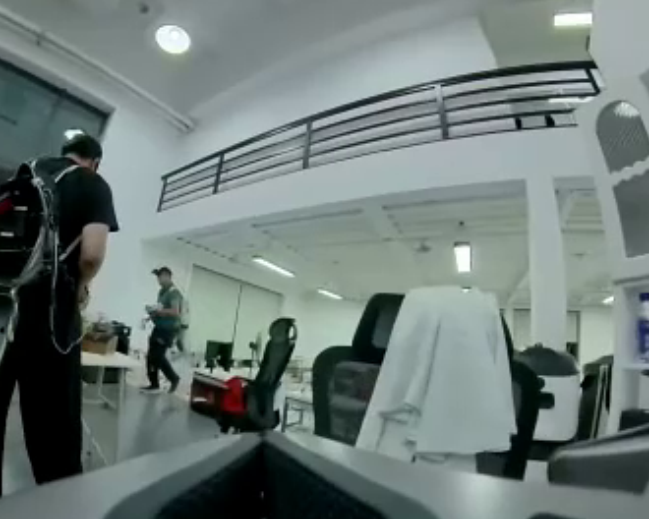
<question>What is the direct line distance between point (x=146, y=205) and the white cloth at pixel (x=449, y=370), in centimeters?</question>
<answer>472.9</answer>
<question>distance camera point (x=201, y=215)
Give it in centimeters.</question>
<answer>375.2</answer>
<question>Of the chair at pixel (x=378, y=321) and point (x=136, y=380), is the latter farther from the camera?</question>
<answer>yes</answer>
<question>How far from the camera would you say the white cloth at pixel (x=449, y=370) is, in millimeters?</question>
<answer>555</answer>
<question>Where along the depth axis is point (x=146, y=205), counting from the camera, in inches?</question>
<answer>160.5</answer>
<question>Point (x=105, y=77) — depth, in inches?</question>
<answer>130.4</answer>
